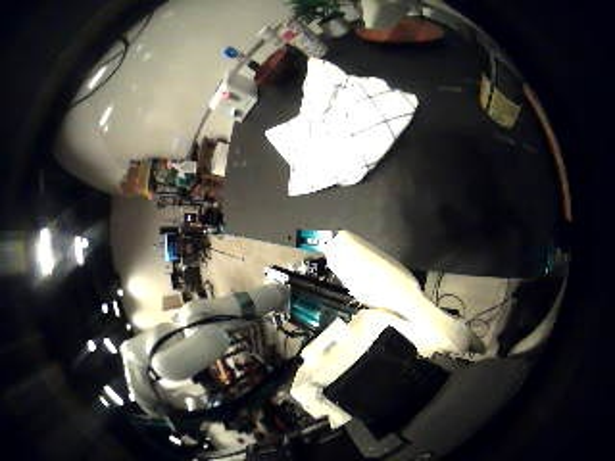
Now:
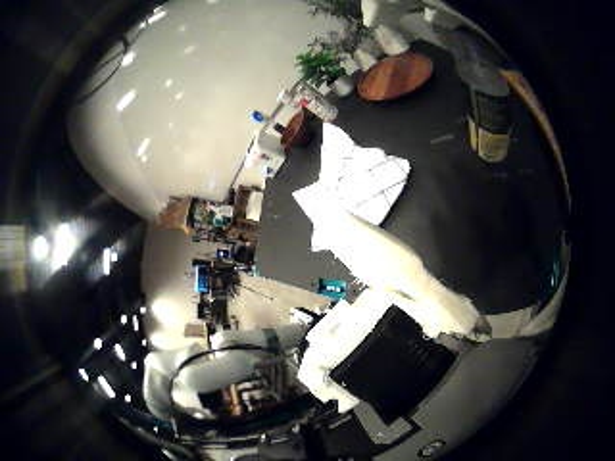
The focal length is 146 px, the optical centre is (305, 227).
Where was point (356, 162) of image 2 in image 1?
[351, 90]
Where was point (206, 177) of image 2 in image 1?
[169, 135]
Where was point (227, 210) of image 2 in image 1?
[190, 166]
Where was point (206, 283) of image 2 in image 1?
[176, 250]
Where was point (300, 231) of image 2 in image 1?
[274, 176]
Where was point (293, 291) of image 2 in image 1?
[266, 247]
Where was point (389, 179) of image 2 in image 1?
[393, 109]
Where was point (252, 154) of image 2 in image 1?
[219, 94]
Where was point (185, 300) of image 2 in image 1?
[158, 273]
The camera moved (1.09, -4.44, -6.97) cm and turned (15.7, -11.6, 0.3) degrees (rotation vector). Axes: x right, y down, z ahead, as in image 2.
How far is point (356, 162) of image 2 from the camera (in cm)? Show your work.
In image 1: (351, 90)
Lens distortion: too large to triangulate
Depth by eye ≈ 30.3 cm
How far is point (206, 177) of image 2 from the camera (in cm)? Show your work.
In image 1: (169, 135)
Lens distortion: too large to triangulate
Depth by eye ≈ 139.4 cm
